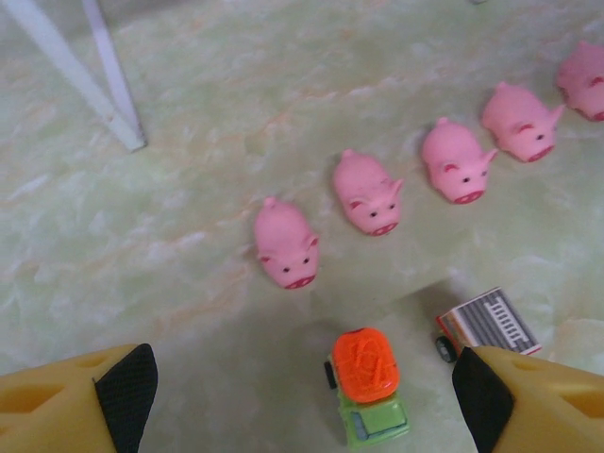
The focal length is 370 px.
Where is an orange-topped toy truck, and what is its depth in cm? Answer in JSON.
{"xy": [361, 368], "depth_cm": 15.4}
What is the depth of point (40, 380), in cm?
7.1
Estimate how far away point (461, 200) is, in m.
0.211
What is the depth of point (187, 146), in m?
0.251
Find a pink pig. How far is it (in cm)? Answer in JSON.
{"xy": [368, 193], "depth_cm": 19.7}
